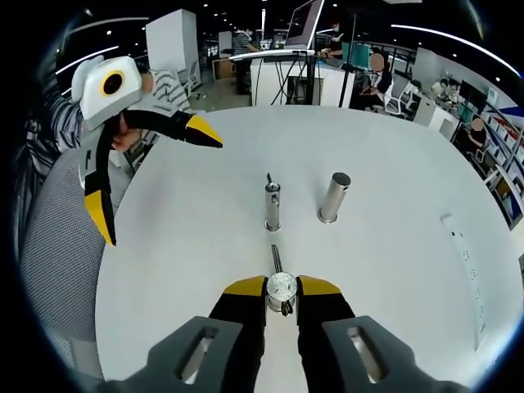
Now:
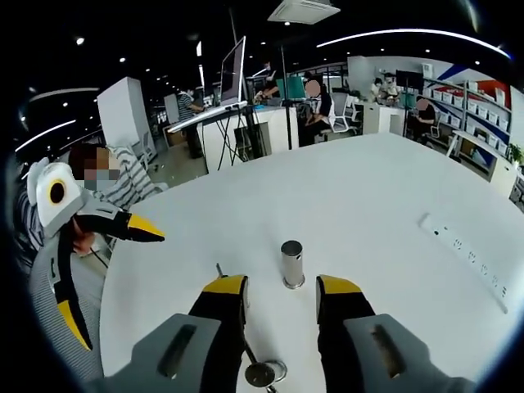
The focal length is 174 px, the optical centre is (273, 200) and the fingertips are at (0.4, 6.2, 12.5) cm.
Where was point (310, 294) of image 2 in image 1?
[338, 233]
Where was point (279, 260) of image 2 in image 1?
[317, 194]
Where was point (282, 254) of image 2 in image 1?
[331, 182]
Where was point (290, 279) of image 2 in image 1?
[325, 212]
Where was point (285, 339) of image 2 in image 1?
[307, 266]
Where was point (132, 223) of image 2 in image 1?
[191, 123]
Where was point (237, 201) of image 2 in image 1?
[289, 134]
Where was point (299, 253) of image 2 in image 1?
[347, 185]
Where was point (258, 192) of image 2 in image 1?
[310, 133]
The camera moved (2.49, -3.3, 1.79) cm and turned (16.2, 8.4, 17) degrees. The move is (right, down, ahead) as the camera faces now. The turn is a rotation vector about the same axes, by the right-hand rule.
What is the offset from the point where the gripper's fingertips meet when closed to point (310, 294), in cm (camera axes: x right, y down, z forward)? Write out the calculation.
Match in image 1: (338, 233)
Lens distortion: too large to triangulate
Depth ≈ 17.1 cm
Right of the camera ≈ 4.2 cm
Down from the camera ≈ 10.5 cm
From the fingertips = (right, down, depth) − fingertips = (4.2, 10.5, 17.1) − (0.4, 6.2, 12.5) = (3.8, 4.3, 4.6) cm
Between the fingers? no
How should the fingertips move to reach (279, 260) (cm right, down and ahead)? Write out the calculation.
Match in image 1: (317, 194)
Lens distortion: too large to triangulate
Depth ≈ 21.6 cm
Right of the camera ≈ 0.8 cm
Down from the camera ≈ 7.8 cm
From the fingertips = (right, down, depth) − fingertips = (0.8, 7.8, 21.6) − (0.4, 6.2, 12.5) = (0.4, 1.6, 9.1) cm
Between the fingers? no
